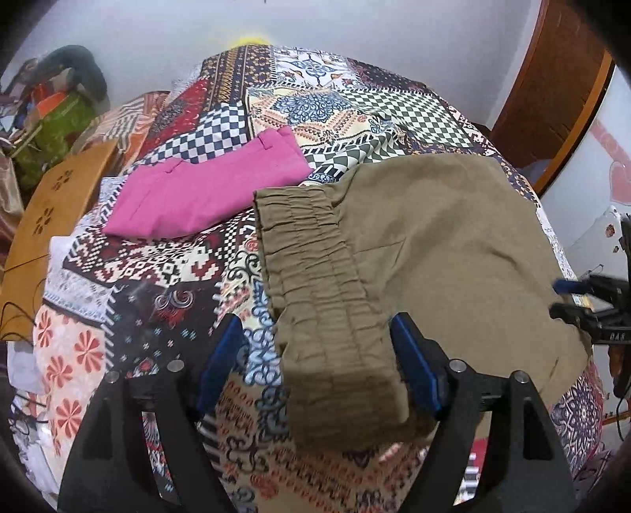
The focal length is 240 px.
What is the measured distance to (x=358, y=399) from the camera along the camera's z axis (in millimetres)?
86

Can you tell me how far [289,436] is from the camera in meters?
0.105

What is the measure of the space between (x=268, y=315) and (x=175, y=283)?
0.342 feet

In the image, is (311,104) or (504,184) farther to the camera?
(311,104)

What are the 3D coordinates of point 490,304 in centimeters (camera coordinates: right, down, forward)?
(12.1, 3.5, 13.6)

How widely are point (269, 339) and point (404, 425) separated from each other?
9.5cm

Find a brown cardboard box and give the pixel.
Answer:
(51, 221)

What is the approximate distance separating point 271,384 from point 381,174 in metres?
0.193

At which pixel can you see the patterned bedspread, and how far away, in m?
(158, 284), 0.186 m

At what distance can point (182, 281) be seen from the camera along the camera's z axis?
19.1cm

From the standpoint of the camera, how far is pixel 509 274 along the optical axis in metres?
0.156

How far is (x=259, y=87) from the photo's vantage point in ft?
1.307

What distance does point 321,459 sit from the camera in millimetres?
95

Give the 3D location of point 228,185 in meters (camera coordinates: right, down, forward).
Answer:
(-0.100, -0.078, 0.255)

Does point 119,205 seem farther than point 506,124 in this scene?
No

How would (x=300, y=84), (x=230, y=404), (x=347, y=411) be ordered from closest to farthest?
(x=347, y=411) → (x=230, y=404) → (x=300, y=84)

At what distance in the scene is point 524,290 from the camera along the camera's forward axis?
0.146 metres

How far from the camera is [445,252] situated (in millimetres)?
164

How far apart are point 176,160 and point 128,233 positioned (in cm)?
15.5
